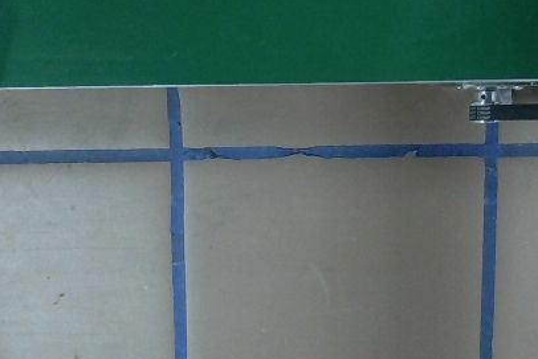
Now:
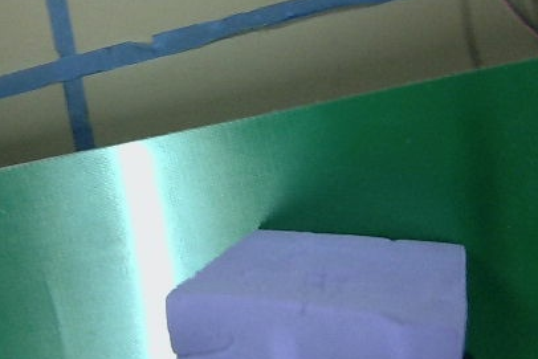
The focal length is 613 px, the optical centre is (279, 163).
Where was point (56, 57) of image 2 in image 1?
out of view
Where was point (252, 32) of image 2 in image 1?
out of view
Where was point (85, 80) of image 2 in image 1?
out of view
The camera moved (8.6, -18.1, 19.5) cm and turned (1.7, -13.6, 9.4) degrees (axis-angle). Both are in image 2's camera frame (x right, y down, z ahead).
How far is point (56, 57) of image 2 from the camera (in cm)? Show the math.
Match in image 1: out of view, so can't triangulate
Depth by eye ≈ 26.6 cm
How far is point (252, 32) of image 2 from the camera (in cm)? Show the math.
Match in image 1: out of view, so can't triangulate
Depth by eye ≈ 24.3 cm
